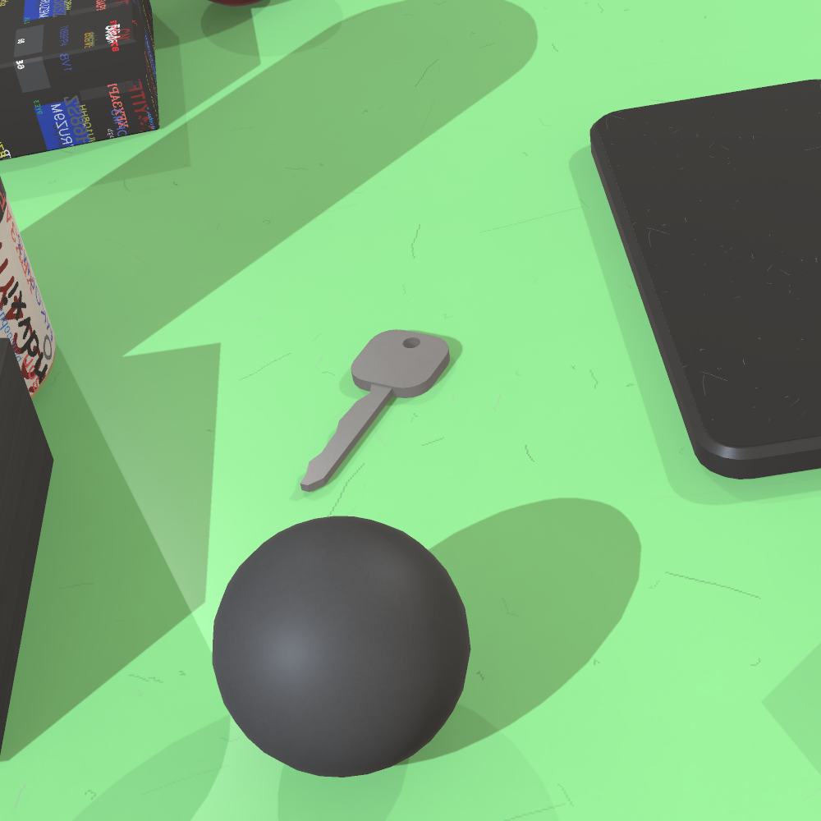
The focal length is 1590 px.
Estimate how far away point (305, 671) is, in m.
0.243
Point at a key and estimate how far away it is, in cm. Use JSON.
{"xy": [385, 378], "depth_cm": 34.9}
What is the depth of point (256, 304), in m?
0.384
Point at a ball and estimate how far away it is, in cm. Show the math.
Position in the image: (341, 646)
Opposite edges: (335, 777), (347, 517)
Apparent size = √((347 − 335)² + (777 − 517)²) = 260 px
True size ≈ 4.2 cm
Distance = focal length × true size ÷ apparent size = 1590 × 4.2 ÷ 260 = 25.7 cm
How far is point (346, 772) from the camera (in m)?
0.255
